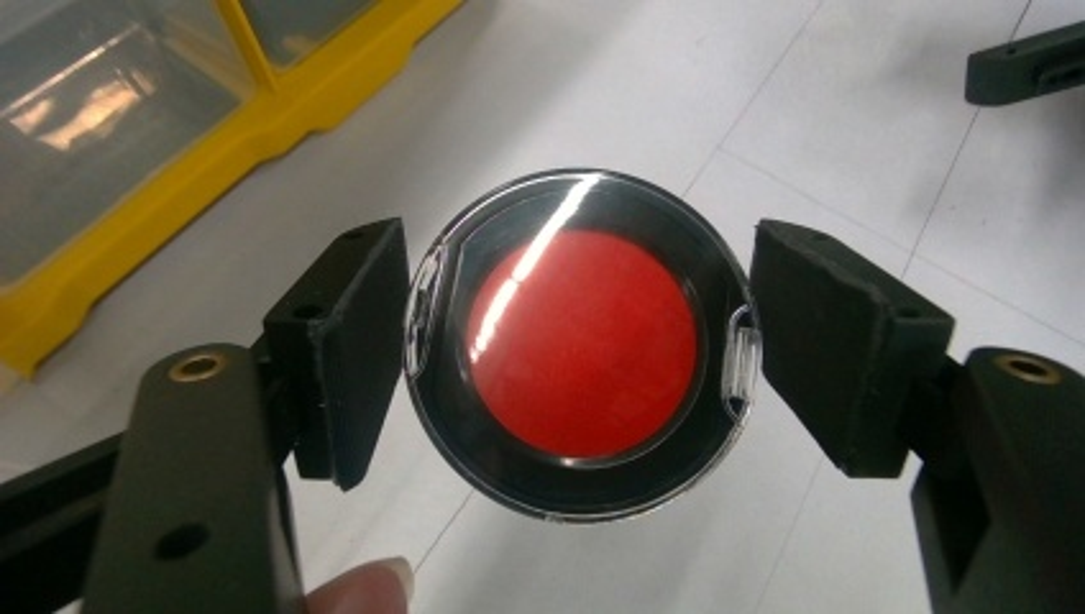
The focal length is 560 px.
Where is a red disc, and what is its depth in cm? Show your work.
Position in the image: (582, 331)
Edge pixels: (501, 263), (664, 426)
Size in the image = sqrt((664 - 501)^2 + (426 - 263)^2) = 231 px
True size ≈ 3.6 cm
Distance from the camera = focal length * true size / size in the image = 560 * 3.6 / 231 = 8.7 cm
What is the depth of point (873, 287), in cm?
8.0
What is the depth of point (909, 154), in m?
0.258
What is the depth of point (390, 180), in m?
0.231
